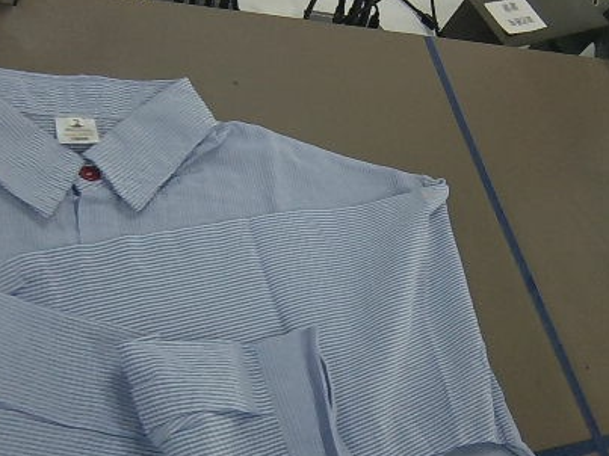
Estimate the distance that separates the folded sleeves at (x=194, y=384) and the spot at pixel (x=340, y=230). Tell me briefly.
Around 17.7 cm, point to point.
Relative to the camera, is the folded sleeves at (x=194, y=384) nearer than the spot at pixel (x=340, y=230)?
yes
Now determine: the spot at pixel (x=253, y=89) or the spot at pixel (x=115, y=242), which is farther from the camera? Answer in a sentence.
The spot at pixel (x=253, y=89) is further.
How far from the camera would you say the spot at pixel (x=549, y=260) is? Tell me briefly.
Estimated at 59.6 cm.
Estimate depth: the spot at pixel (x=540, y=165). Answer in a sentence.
It's roughly 65.7 cm from the lens.
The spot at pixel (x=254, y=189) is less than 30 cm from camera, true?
no
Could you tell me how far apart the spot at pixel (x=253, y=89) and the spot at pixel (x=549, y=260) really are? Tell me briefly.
About 28.5 cm apart.
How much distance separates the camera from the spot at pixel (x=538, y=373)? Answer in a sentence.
I'd estimate 52.6 cm.
